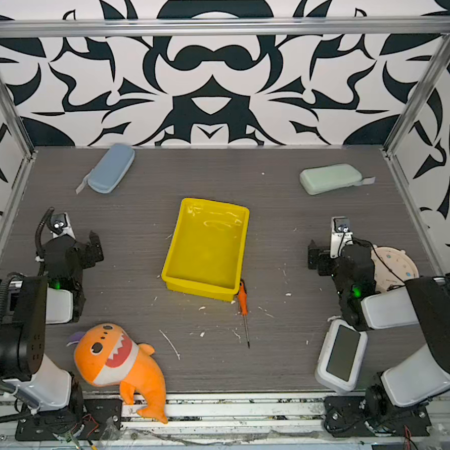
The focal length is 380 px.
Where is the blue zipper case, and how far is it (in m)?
(106, 174), 1.139 m
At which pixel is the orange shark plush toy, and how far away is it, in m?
(105, 356), 0.746 m
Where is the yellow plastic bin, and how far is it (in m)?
(205, 259), 0.979 m
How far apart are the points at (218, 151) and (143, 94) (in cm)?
30.4
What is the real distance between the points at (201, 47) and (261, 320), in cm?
70.5
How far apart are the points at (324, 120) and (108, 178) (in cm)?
69.2
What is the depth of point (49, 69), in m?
1.064
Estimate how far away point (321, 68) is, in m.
1.067
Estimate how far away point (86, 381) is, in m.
0.740
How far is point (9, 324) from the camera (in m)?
0.477
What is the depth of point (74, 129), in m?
1.221
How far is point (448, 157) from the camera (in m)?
1.009
